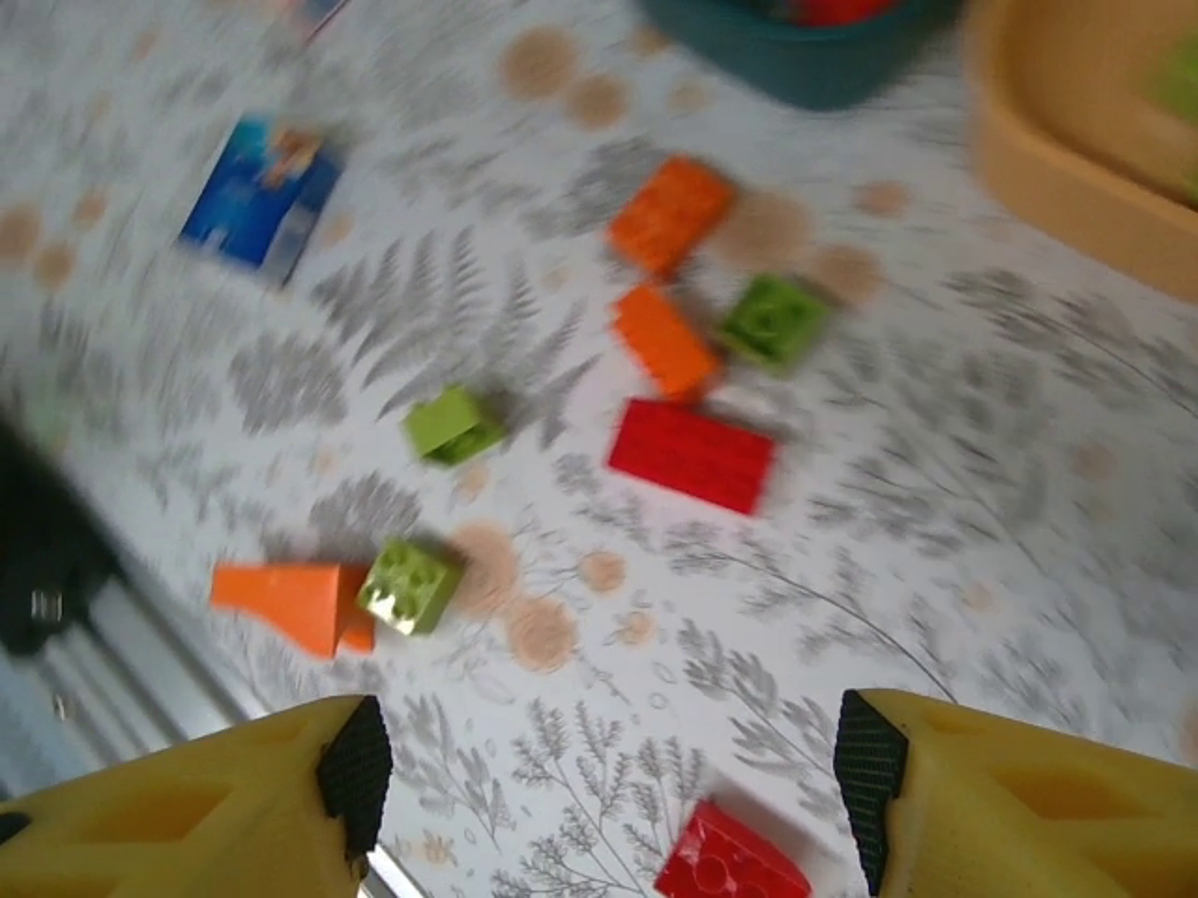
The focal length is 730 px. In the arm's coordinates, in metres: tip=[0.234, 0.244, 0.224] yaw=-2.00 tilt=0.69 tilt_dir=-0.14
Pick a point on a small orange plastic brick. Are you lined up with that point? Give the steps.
Small orange plastic brick: pixel (684, 201)
Going straight down, the gripper lands at: (730, 646)
Offset right in the picture ≈ -0.008 m
Offset up in the picture ≈ 0.185 m
Picture right, in the arm's axes = (cos(yaw), sin(yaw)) = (cos(-2.00), sin(-2.00)) = (-0.416, -0.909)
Picture up, in the arm's axes = (-sin(yaw), cos(yaw)) = (0.909, -0.416)
Move = offset right * picture right + offset up * picture up = -0.008 * (-0.416, -0.909) + 0.185 * (0.909, -0.416) = (0.171, -0.070) m
New position = tip + move = (0.234, 0.244) + (0.171, -0.070) = (0.405, 0.174) m
Length of the move = sqrt(0.171^2 + (-0.070)^2) = 0.185 m
Lined up (within 0.02 m)? 0.185 >= 0.02, so no
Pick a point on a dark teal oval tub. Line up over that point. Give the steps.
Dark teal oval tub: pixel (809, 66)
Going straight down, the gripper lands at: (730, 646)
Offset right in the picture ≈ 0.047 m
Offset up in the picture ≈ 0.220 m
Picture right, in the arm's axes = (cos(yaw), sin(yaw)) = (cos(-2.00), sin(-2.00)) = (-0.416, -0.909)
Picture up, in the arm's axes = (-sin(yaw), cos(yaw)) = (0.909, -0.416)
Move = offset right * picture right + offset up * picture up = 0.047 * (-0.416, -0.909) + 0.220 * (0.909, -0.416) = (0.180, -0.134) m
New position = tip + move = (0.234, 0.244) + (0.180, -0.134) = (0.414, 0.110) m
Length of the move = sqrt(0.180^2 + (-0.134)^2) = 0.224 m
Lined up before moving (within 0.02 m)? 0.224 >= 0.02, so no
